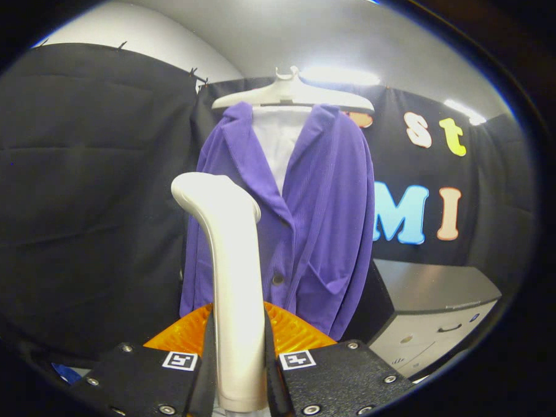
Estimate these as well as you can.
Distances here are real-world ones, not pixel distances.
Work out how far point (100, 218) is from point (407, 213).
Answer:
It comes to 1.276 m.
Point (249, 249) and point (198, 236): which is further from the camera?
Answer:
The more distant is point (198, 236).
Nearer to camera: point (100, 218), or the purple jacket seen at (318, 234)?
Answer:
The purple jacket seen at (318, 234) is in front.
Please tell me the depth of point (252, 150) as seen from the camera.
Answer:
That's 0.344 m.
